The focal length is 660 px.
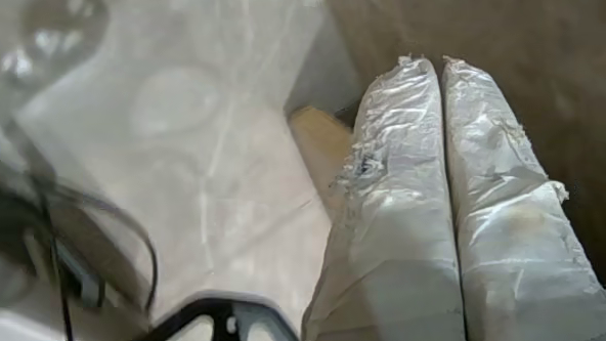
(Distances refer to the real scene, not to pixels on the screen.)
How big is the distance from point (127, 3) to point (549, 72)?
0.476m

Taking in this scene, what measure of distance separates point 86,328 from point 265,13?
16.47 inches

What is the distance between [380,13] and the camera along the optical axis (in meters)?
0.728

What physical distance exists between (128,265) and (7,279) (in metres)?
0.297

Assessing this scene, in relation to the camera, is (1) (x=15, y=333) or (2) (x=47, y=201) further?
(2) (x=47, y=201)

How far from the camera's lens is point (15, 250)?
602 millimetres

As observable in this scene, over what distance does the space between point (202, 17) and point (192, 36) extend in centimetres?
2.5

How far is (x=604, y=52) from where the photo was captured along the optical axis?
1.449ft

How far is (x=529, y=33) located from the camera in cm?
50.6

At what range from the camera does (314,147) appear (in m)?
0.848

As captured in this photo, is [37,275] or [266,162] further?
[266,162]

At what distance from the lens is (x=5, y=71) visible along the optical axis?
28.73 inches

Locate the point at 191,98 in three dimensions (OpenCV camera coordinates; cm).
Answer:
(-13.5, -9.1, 83.0)

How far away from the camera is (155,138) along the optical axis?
83.0cm

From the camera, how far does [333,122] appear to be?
84.2 centimetres

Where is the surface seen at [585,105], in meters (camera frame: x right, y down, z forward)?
(0.228, -0.052, 0.502)

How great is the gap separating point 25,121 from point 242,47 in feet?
0.853

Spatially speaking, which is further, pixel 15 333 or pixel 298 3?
pixel 298 3

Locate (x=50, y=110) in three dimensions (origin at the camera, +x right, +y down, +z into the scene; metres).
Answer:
(-0.279, -0.070, 0.766)

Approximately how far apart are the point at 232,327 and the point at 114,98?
506 mm

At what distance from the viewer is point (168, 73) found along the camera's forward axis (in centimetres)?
80.5
